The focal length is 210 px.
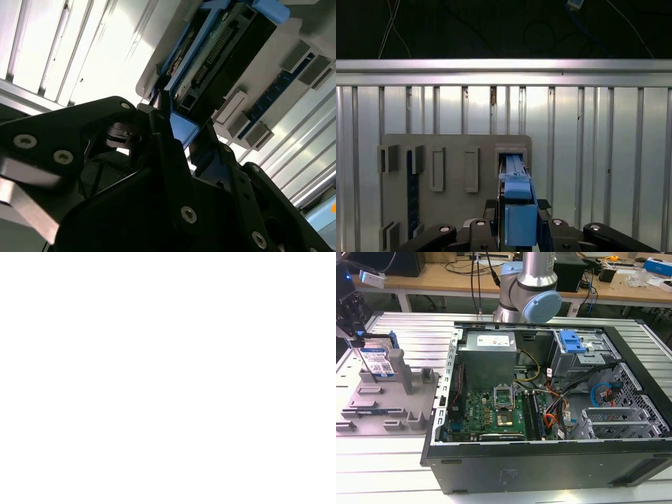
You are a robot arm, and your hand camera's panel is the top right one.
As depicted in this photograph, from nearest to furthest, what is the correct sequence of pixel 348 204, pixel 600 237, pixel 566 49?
1. pixel 600 237
2. pixel 348 204
3. pixel 566 49

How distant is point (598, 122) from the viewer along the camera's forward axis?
11.20 inches

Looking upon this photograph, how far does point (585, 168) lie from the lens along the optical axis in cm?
28.8

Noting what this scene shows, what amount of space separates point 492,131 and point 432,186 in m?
0.110

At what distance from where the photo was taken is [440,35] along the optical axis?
110.7 centimetres

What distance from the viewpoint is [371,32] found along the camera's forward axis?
1.133 meters

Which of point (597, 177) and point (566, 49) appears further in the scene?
point (566, 49)

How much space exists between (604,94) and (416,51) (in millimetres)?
1092

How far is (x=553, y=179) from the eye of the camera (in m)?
0.290

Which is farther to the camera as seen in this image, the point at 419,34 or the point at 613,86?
the point at 419,34

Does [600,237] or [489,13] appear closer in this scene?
[600,237]

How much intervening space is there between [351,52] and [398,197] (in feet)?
3.957

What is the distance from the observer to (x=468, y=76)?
289 mm

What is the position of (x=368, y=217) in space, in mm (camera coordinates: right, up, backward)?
(-198, -131, -303)

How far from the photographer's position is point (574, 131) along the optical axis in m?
0.286

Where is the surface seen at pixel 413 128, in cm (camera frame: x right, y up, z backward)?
(-12.7, 0.0, -29.6)

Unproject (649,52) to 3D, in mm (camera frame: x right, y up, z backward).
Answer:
(760, 395, -1069)

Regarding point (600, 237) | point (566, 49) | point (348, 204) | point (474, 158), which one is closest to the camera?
point (600, 237)

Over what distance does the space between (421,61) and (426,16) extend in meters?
1.007

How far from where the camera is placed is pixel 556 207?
0.954 ft

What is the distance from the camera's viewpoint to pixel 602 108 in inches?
11.16

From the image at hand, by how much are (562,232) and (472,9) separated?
1.219 metres

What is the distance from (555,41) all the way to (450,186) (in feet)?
3.345
